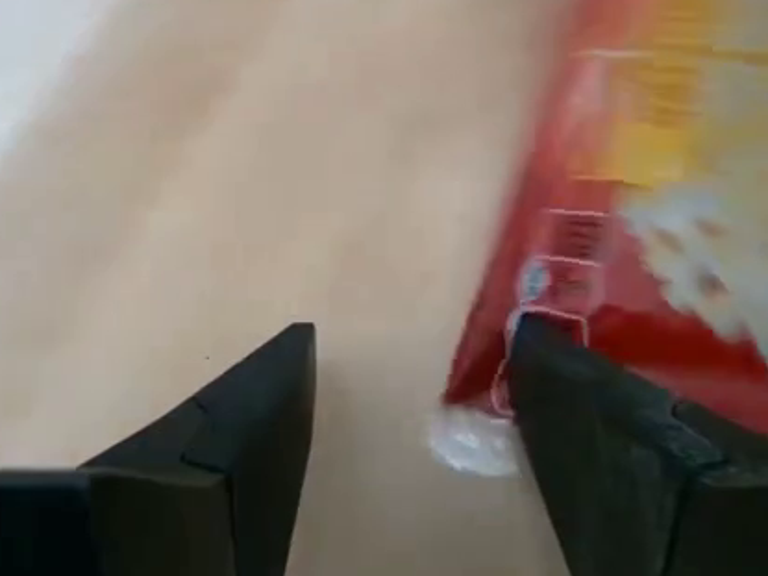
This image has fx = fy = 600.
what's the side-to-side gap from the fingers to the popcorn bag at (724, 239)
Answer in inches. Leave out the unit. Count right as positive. 1.9
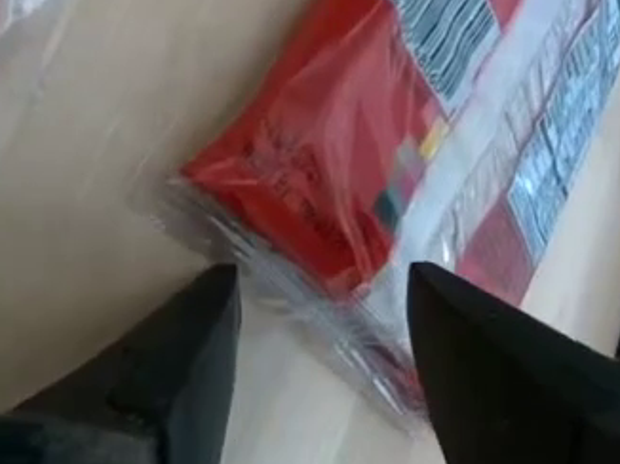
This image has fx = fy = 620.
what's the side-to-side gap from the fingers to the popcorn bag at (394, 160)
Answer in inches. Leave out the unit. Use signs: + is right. 0.6
